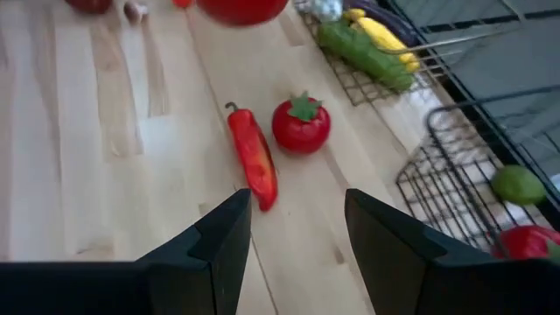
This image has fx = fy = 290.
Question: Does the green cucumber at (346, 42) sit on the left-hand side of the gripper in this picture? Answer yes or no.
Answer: no

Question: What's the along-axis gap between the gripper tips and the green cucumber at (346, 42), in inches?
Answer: around 13.7 inches

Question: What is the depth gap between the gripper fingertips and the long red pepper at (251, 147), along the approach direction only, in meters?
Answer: around 0.204 meters

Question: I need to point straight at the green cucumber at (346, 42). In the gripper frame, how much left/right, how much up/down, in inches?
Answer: right: 3.5 inches, up: 2.5 inches

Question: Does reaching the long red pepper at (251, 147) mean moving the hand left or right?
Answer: left

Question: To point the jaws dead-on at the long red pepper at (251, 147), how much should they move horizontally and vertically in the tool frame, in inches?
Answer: left: 1.6 inches, down: 1.9 inches

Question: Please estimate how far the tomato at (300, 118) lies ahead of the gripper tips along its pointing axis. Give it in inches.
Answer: around 8.1 inches

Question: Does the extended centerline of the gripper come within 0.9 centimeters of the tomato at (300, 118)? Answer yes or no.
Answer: no

